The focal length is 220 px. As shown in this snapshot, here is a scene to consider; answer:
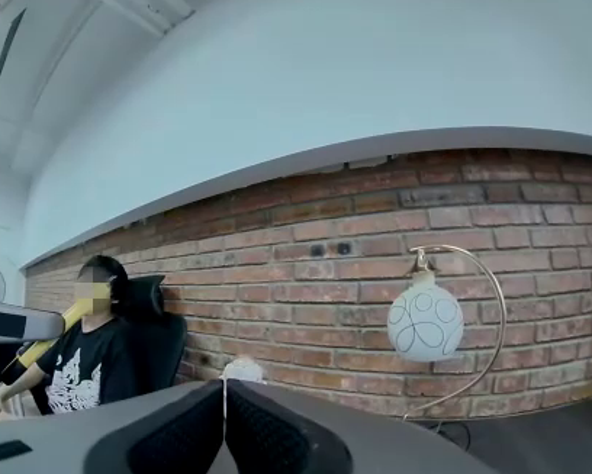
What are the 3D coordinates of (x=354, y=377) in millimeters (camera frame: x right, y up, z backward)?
(168, -348, -505)

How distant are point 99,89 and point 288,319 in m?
2.283

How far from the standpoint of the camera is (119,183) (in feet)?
2.534

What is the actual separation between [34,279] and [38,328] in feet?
10.880

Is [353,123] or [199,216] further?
[199,216]

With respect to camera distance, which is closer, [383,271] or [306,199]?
[383,271]

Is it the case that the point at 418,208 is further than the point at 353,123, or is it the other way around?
the point at 418,208

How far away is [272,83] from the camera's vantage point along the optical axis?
61.3 centimetres

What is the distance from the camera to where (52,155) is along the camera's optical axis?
4.724 feet

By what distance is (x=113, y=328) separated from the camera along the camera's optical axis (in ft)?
1.630

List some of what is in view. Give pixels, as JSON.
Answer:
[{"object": "knife", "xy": [76, 312]}]

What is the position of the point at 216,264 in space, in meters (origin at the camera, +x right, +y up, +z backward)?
(-0.261, -0.090, -0.693)

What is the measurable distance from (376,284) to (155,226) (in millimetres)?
866

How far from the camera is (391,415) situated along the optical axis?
0.453 meters

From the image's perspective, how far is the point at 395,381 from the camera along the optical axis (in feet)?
1.569

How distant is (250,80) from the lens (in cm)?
64.2

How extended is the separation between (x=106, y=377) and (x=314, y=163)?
33.27 inches

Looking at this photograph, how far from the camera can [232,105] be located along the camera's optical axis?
640mm
